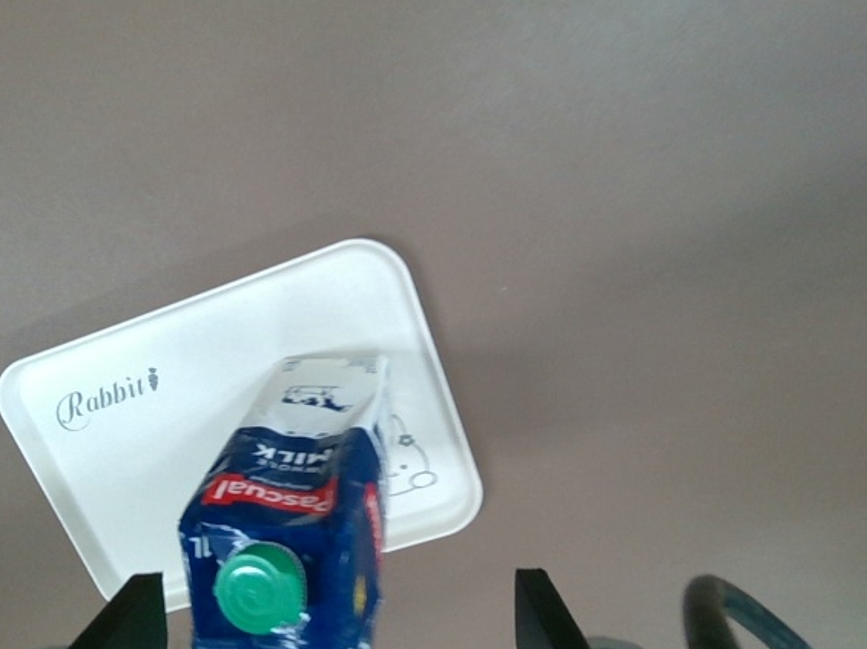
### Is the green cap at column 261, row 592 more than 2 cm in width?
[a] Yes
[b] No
a

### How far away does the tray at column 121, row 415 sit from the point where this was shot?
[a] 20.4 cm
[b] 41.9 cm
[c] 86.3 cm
b

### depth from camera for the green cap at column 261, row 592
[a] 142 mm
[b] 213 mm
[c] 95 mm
b

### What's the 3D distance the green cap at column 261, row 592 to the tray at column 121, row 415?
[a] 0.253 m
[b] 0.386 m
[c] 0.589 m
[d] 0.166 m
a

